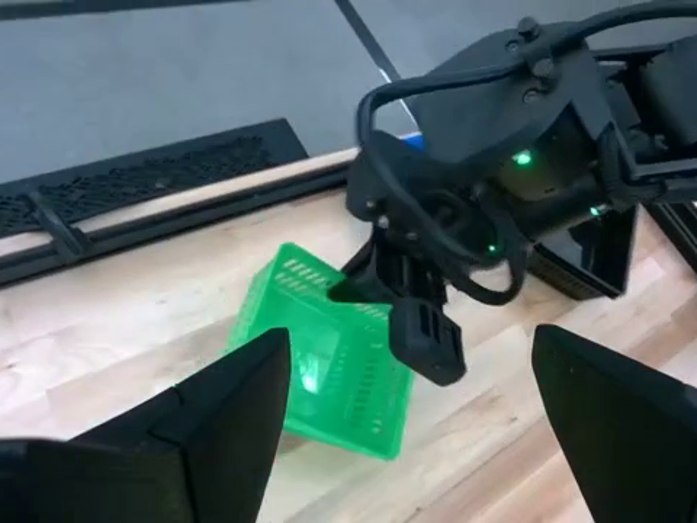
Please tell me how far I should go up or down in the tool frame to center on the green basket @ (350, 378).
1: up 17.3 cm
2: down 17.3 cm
2

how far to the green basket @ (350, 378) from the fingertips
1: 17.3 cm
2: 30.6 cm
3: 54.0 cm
2

